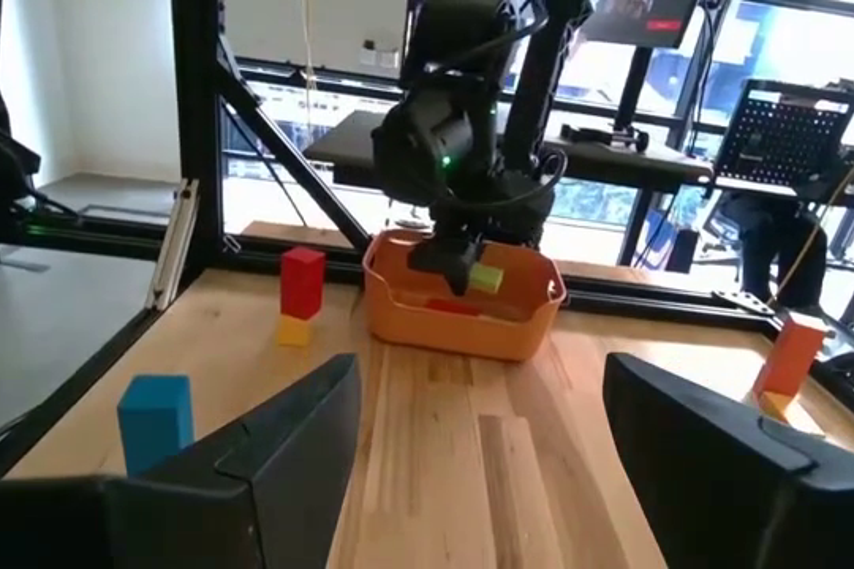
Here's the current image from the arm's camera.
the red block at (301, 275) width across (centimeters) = 3.7
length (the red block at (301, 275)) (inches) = 2.6
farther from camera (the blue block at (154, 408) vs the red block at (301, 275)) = red block
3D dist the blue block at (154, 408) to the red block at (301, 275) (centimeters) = 21.7
